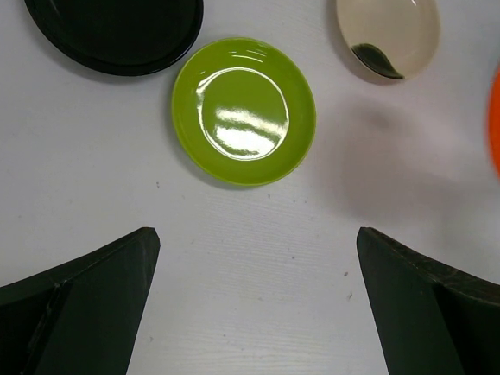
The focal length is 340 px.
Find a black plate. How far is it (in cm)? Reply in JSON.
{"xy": [111, 24], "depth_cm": 30.6}
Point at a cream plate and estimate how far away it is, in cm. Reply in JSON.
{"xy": [388, 28], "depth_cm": 41.8}
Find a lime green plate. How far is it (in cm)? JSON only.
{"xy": [243, 111], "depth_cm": 35.1}
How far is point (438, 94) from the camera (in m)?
0.445
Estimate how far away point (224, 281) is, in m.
0.345
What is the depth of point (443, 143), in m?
0.446
